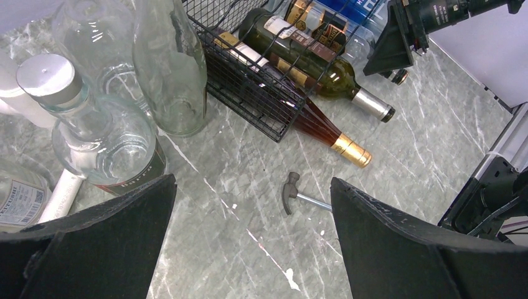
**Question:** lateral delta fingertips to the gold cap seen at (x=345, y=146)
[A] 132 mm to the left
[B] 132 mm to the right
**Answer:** B

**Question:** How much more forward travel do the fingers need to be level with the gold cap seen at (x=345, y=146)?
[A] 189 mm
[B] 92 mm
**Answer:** A

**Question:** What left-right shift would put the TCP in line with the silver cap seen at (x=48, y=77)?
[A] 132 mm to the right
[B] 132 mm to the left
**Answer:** B

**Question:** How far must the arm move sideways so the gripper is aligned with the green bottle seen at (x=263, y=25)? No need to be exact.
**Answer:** 2 mm to the right.

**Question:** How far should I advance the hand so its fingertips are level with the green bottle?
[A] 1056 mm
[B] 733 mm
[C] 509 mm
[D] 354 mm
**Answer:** D

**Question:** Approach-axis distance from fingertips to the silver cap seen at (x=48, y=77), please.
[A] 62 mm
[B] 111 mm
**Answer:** A

